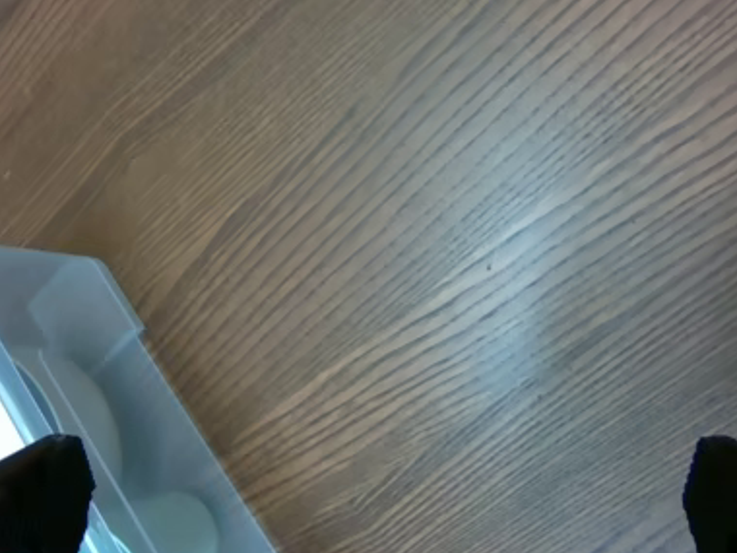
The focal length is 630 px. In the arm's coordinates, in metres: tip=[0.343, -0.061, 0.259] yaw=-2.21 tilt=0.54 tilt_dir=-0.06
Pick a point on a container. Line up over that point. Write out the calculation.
Container: pixel (6, 303)
Going straight down, the gripper lands at: (534, 312)
Error right in the image ≈ -0.283 m
Error up in the image ≈ 0.004 m
Image right, in the arm's axes = (cos(yaw), sin(yaw)) = (cos(-2.21), sin(-2.21)) = (-0.597, -0.803)
Image up, in the arm's axes = (-sin(yaw), cos(yaw)) = (0.803, -0.597)
Move = error right × image right + error up × image up = -0.283 × (-0.597, -0.803) + 0.004 × (0.803, -0.597) = (0.172, 0.225) m
New position = tip + move = (0.343, -0.061) + (0.172, 0.225) = (0.515, 0.164) m
Distance to move = √(0.172² + 0.225²) = 0.283 m
Already lined up (within 0.02 m)? 0.283 ≥ 0.02, so no
